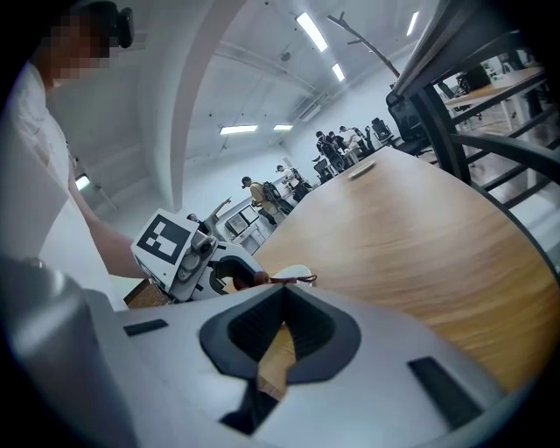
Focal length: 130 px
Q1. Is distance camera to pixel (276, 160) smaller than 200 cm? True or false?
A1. false

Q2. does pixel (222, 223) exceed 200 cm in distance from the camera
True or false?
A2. true

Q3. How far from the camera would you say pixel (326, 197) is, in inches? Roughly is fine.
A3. The camera is 28 in from pixel (326, 197).

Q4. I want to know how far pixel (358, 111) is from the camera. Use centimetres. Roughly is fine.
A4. The camera is 334 cm from pixel (358, 111).

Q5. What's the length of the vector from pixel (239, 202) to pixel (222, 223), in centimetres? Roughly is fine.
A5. Approximately 74 cm.

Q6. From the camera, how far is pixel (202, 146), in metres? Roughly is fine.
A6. Estimated at 2.65 m.

